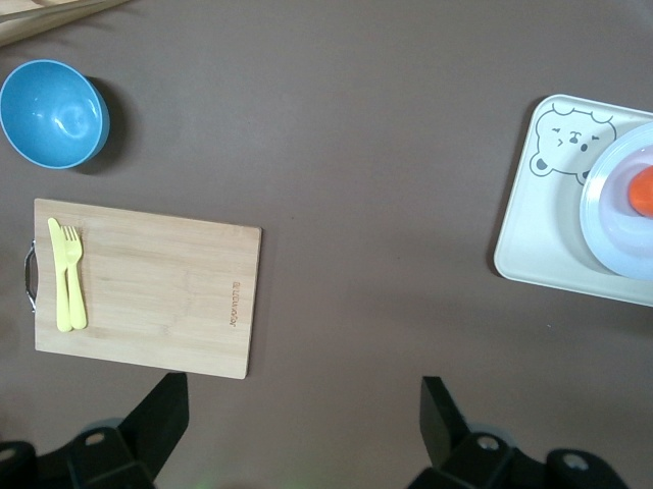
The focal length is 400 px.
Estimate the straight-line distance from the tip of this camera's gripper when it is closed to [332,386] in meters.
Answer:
0.488

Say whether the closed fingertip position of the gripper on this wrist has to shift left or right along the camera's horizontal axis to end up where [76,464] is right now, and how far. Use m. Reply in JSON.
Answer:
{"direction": "left", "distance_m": 0.051}

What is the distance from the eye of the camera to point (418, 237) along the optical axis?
58.3 centimetres

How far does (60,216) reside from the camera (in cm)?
57.0

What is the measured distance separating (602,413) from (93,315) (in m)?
0.813

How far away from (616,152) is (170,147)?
24.52 inches

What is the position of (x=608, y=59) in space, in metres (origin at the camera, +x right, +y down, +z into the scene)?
(0.382, -0.260, 0.537)

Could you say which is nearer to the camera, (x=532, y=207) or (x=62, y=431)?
(x=532, y=207)

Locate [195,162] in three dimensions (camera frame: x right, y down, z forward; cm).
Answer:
(-19.3, -12.4, 56.6)

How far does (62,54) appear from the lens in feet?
1.782

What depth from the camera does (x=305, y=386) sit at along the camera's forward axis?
62.7 centimetres

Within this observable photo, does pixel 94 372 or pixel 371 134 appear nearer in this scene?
pixel 371 134

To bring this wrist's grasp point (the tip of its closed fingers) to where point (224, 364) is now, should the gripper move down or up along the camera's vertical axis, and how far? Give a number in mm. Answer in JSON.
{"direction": "down", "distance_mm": 116}

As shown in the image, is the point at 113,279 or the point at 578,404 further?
the point at 578,404

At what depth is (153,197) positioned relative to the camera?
1.889 ft

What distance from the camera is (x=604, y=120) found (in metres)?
0.549

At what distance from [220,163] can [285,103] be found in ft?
0.409

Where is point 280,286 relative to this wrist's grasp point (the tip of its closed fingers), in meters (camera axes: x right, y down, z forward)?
(-0.064, -0.005, 0.433)

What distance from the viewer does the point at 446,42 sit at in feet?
1.755

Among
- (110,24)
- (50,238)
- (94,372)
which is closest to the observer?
(110,24)

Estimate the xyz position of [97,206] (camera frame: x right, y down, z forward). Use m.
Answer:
(-0.340, -0.062, 0.574)

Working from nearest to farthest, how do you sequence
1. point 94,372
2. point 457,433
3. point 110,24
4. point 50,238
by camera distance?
1. point 457,433
2. point 110,24
3. point 50,238
4. point 94,372

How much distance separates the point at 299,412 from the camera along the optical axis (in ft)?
2.084

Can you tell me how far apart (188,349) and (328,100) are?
1.394 ft

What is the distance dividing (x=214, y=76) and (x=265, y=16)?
106 mm

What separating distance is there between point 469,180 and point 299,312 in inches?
12.50

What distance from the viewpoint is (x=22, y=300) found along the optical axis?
1.986 feet
